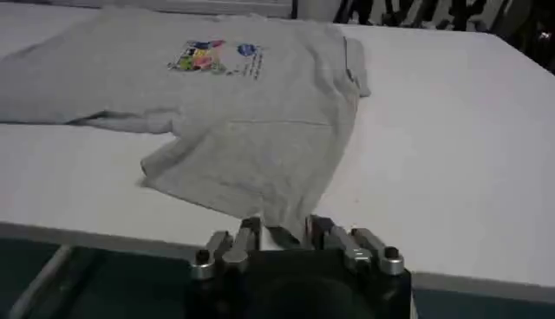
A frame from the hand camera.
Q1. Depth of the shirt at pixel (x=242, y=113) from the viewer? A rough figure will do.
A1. Approximately 34 centimetres.

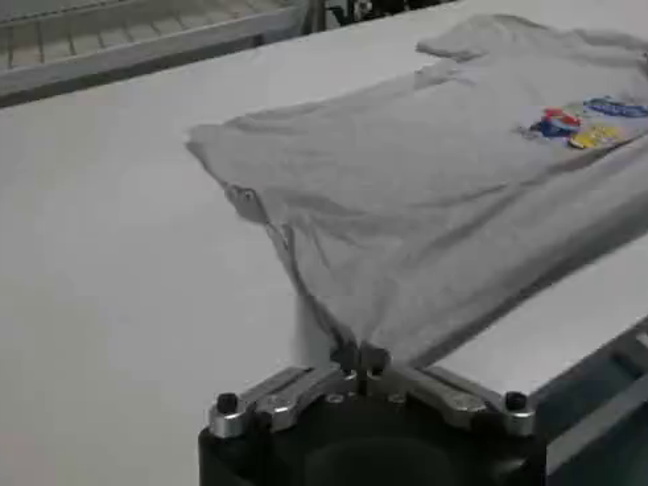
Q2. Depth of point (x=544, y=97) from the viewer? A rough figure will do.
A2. Approximately 47 centimetres.

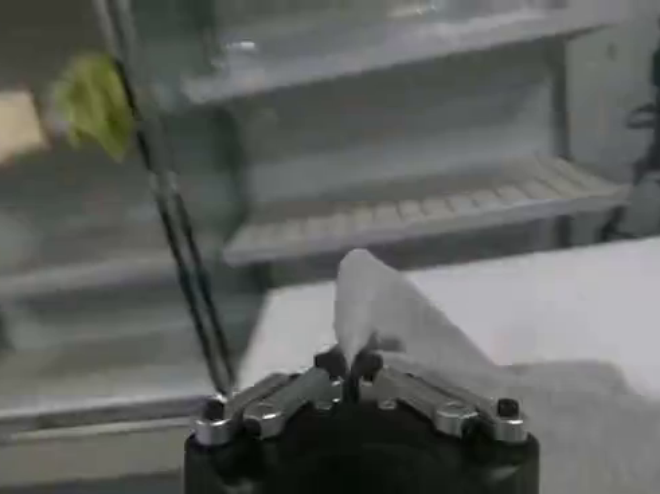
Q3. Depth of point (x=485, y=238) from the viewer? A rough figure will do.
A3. Approximately 135 centimetres.

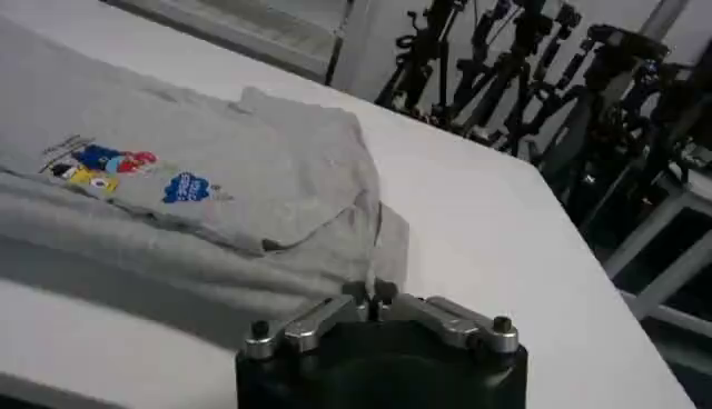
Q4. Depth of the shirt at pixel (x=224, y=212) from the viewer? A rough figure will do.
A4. Approximately 32 centimetres.

